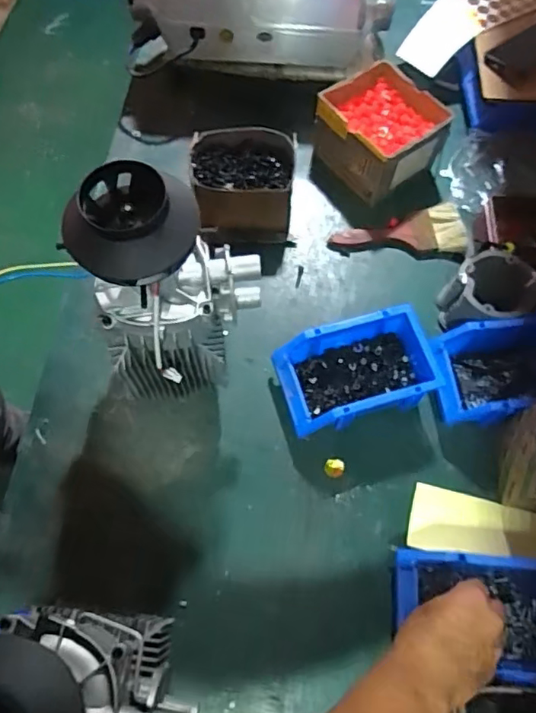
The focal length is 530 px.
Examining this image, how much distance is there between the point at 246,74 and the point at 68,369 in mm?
546

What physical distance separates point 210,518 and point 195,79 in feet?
2.221

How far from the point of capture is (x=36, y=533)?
23.45 inches

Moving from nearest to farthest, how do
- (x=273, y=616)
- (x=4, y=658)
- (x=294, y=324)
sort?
(x=4, y=658) < (x=273, y=616) < (x=294, y=324)

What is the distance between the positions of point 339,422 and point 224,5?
607 mm

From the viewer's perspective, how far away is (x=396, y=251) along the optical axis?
779 millimetres

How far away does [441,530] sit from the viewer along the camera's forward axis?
63.6 centimetres

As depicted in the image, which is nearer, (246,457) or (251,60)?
(246,457)

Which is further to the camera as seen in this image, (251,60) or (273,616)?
(251,60)

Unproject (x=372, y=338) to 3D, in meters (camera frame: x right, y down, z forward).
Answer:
(0.138, -0.024, 0.699)

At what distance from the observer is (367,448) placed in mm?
669

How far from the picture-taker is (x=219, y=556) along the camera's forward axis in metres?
0.614

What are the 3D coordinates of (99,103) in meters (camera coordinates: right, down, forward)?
(-0.594, -0.892, 1.871)

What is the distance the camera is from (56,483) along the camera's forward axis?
2.108 feet

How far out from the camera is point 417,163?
75.8cm

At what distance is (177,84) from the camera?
0.859m

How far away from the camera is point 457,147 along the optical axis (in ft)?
2.745

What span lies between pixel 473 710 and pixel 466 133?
0.770 metres

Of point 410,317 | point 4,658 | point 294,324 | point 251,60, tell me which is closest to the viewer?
point 4,658

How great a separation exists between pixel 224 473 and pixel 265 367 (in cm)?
15.0

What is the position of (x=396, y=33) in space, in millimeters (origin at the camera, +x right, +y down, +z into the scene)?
(234, -591, 970)

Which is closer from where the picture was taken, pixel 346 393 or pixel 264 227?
pixel 346 393

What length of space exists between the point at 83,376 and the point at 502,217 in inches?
25.08
